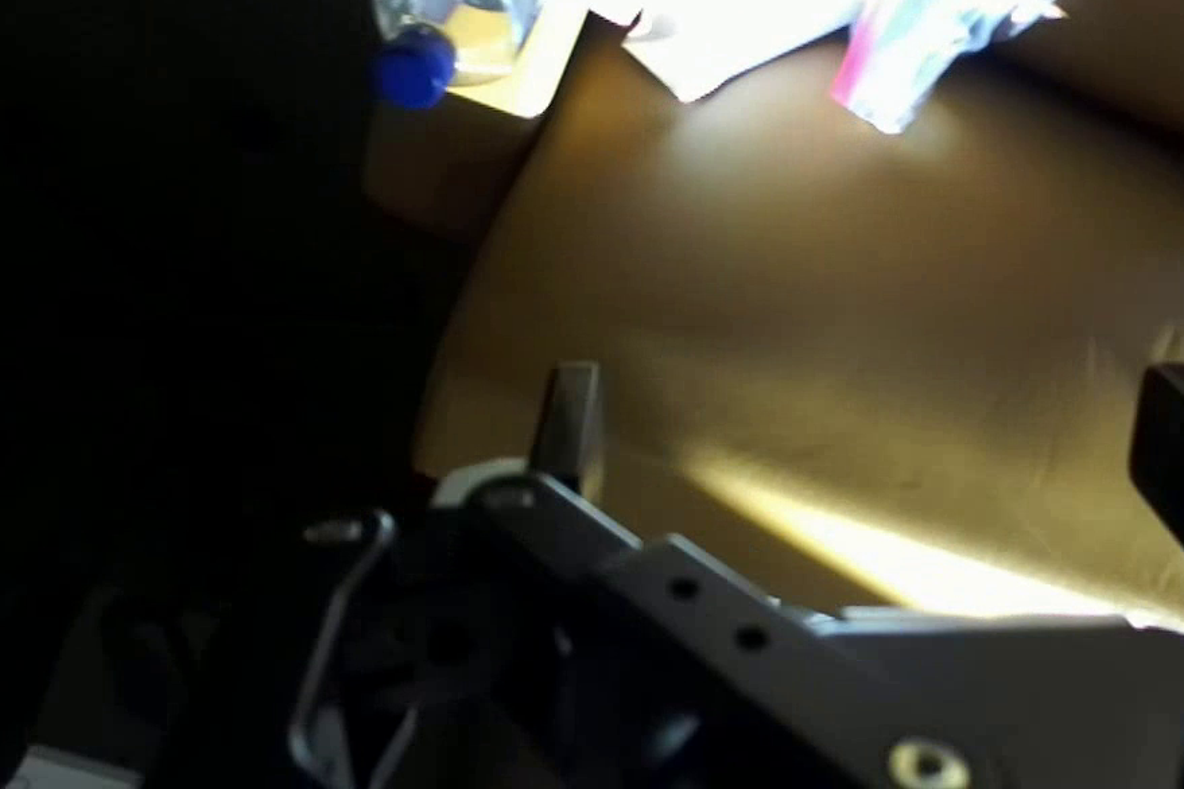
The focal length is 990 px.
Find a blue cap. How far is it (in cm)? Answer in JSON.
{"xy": [418, 57], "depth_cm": 42.1}
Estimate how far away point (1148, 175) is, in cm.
88.2
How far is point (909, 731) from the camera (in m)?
0.073
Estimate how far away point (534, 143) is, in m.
0.662
